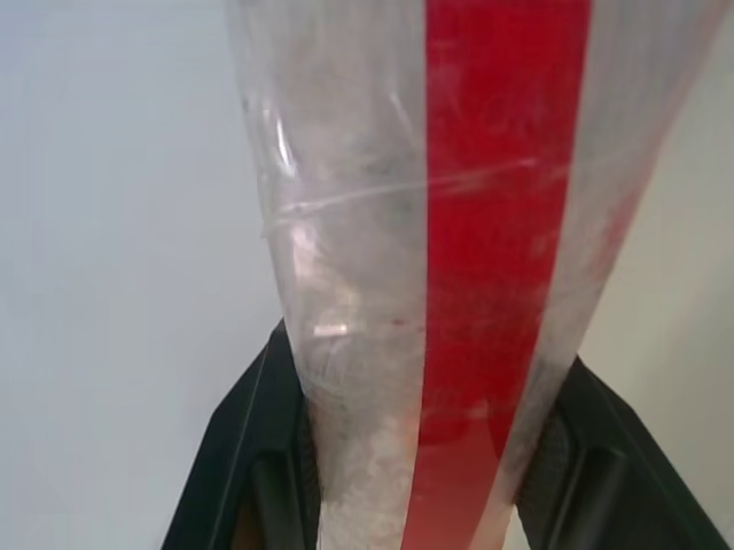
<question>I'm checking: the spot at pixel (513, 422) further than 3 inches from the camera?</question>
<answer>no</answer>
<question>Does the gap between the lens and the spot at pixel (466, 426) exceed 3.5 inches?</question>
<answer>no</answer>
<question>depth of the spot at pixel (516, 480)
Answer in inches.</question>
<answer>3 inches</answer>
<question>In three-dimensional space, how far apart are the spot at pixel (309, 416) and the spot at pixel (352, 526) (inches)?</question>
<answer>1 inch</answer>
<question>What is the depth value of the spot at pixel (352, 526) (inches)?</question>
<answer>3 inches</answer>
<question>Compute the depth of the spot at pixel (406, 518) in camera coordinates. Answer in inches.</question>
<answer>3 inches</answer>
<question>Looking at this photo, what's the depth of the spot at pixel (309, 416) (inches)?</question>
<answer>3 inches</answer>
